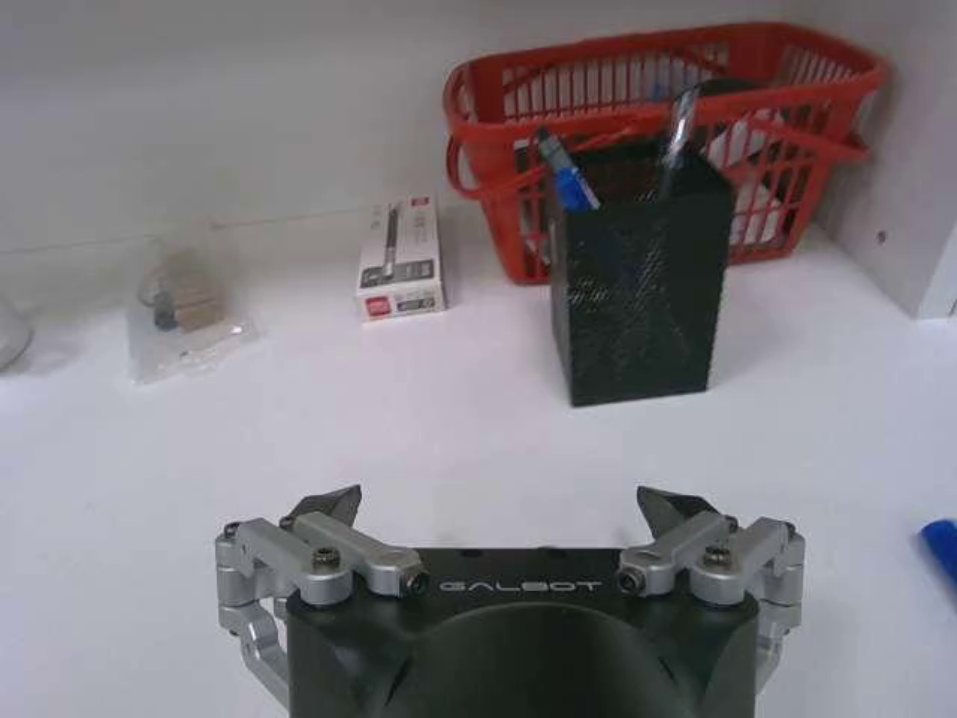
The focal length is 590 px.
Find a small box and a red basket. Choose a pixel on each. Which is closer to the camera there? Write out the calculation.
Small box: at (399, 268), depth ≈ 39.7 cm
Red basket: at (775, 138), depth ≈ 31.5 cm
Depths: 31.5 < 39.7
Closer: red basket
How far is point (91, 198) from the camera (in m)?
0.531
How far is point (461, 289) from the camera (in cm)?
40.9
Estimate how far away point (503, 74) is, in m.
0.448
